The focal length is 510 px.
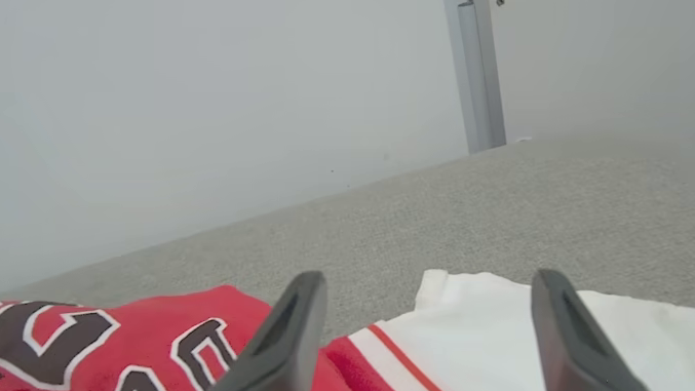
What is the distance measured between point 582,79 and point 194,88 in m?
0.47

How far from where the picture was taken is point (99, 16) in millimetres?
501

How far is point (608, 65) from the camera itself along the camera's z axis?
635mm

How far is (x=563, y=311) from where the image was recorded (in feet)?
0.28

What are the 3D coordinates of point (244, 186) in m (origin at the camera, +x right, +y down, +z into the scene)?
(-0.114, -0.010, 0.594)

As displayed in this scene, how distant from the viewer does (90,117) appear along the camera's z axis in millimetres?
538

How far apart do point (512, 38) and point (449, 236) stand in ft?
1.23

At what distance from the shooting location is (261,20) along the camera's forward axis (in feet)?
1.72

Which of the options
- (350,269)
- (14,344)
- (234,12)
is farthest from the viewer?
(234,12)

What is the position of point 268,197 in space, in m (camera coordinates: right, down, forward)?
(-0.090, 0.003, 0.604)

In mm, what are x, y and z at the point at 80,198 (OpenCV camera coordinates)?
(-278, 3, 570)

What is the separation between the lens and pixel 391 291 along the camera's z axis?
29.0 centimetres

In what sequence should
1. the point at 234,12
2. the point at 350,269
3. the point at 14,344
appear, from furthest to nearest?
the point at 234,12 → the point at 350,269 → the point at 14,344

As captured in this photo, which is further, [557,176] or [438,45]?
[438,45]

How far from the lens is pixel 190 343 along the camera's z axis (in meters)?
0.21

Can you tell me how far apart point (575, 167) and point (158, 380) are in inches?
12.33

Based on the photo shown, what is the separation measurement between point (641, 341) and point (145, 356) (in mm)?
200

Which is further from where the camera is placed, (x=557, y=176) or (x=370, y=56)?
(x=370, y=56)

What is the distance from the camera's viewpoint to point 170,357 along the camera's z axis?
0.20 m

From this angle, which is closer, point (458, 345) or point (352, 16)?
point (458, 345)

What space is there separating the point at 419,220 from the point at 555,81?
15.34 inches

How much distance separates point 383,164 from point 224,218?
0.634ft

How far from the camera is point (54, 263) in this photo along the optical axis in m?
0.59
